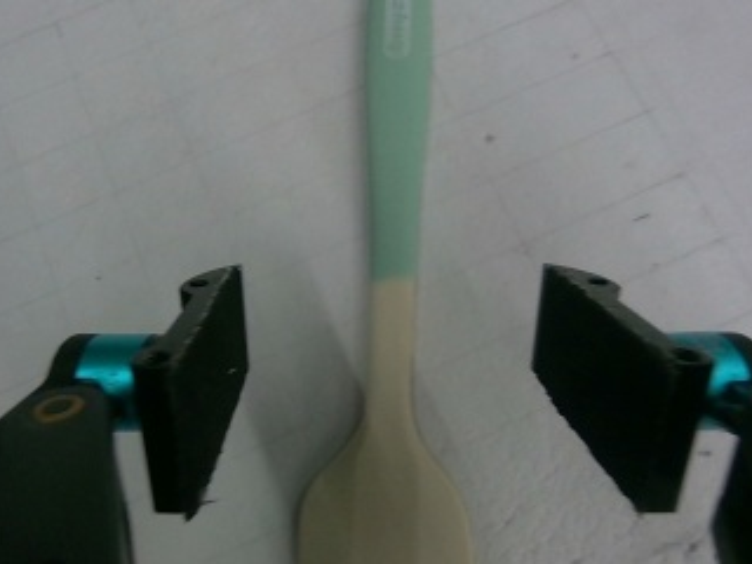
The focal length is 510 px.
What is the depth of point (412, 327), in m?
0.129
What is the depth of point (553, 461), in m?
0.123
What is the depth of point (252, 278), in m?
0.136
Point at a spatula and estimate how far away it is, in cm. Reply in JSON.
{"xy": [381, 511], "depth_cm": 12.1}
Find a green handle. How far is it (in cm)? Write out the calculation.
Location: (398, 52)
Endpoints: (370, 139), (426, 139)
Span in pixels = 426 - 370 = 56 px
Real span: about 1.5 cm
Depth = focal length * real span / span in pixels = 510 * 1.5 / 56 = 13.7 cm
